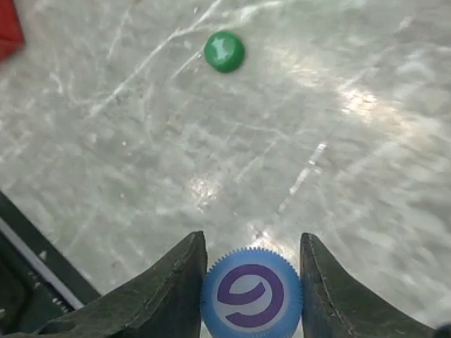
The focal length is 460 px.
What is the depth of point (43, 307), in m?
0.413
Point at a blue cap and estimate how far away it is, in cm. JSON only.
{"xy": [252, 296], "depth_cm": 12.9}
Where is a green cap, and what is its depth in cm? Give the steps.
Location: (224, 47)
Edge pixels: (205, 52), (244, 52)
Apparent size = 244 − 205 = 39 px
True size ≈ 3.1 cm
Depth = focal length × true size / apparent size = 460 × 3.1 / 39 = 36.6 cm
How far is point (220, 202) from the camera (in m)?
0.356
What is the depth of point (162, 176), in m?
0.377
